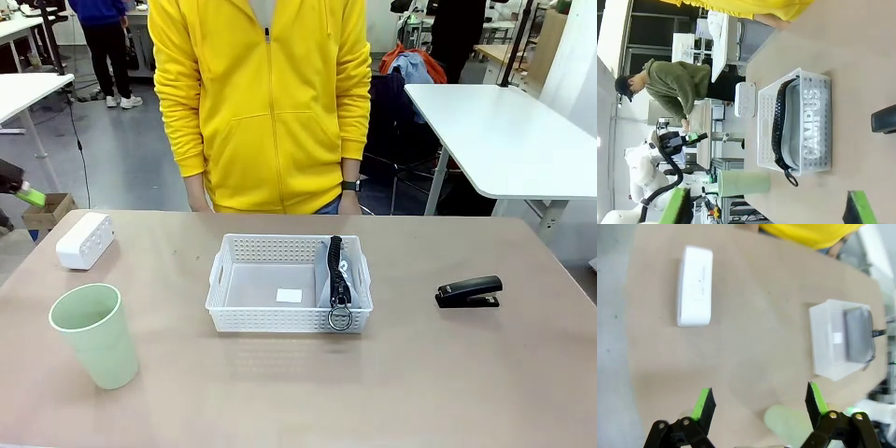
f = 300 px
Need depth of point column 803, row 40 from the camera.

25.1 inches

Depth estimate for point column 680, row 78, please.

62.4 inches

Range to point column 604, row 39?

151.9 inches

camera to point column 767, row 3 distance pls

25.5 inches

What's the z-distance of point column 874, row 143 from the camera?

16.4 inches

